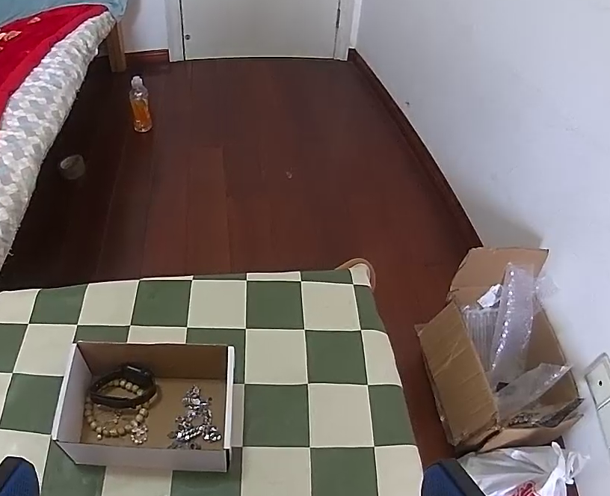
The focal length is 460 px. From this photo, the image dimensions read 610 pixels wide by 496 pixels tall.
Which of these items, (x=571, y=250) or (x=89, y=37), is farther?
(x=89, y=37)

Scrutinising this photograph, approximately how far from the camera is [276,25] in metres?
2.16

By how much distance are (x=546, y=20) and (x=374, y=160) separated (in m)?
0.88

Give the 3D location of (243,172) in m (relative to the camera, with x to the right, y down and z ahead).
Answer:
(-0.201, -0.257, 1.536)

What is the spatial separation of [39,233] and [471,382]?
49.17 inches

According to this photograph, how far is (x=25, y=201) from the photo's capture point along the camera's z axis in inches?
31.01

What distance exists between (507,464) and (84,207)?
4.423ft

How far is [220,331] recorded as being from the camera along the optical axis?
22.13 inches

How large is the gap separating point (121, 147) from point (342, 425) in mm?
1439

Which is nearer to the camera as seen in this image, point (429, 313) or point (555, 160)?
point (555, 160)

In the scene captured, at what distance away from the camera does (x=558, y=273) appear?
3.142 feet

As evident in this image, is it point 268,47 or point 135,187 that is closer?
point 135,187

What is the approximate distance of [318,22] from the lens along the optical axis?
2.18 metres

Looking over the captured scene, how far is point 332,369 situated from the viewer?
0.54 m

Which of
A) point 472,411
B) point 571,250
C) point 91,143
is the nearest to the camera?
point 472,411

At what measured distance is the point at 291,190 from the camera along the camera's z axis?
1492 mm

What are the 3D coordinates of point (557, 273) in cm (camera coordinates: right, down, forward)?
(59.2, 3.3, 96.2)

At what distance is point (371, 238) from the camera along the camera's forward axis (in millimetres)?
1379

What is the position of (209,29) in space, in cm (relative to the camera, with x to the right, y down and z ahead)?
(-42.8, -111.8, 210.8)

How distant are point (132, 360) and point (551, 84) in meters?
1.04

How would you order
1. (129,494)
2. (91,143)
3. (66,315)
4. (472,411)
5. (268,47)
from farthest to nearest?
(268,47) → (91,143) → (472,411) → (66,315) → (129,494)

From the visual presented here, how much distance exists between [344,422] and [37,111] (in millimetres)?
967

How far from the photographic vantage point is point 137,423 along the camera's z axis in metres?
0.45
